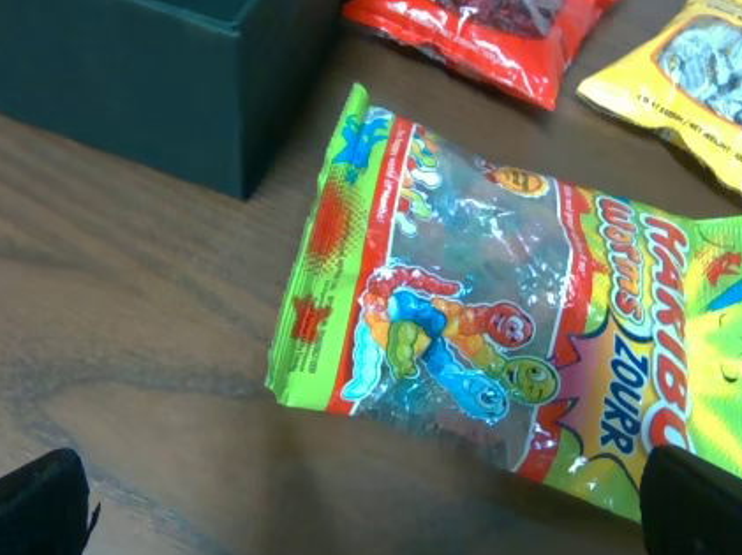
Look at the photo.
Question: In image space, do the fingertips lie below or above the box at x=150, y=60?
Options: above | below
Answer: below

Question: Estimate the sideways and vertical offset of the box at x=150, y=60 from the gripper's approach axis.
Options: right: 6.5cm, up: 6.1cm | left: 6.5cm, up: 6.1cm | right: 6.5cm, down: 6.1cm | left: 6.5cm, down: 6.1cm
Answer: left: 6.5cm, up: 6.1cm

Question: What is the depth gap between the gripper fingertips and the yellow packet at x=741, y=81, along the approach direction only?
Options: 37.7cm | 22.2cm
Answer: 22.2cm

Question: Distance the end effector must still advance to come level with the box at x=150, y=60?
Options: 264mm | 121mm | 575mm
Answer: 121mm

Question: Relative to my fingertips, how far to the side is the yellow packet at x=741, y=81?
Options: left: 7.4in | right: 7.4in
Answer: right: 7.4in

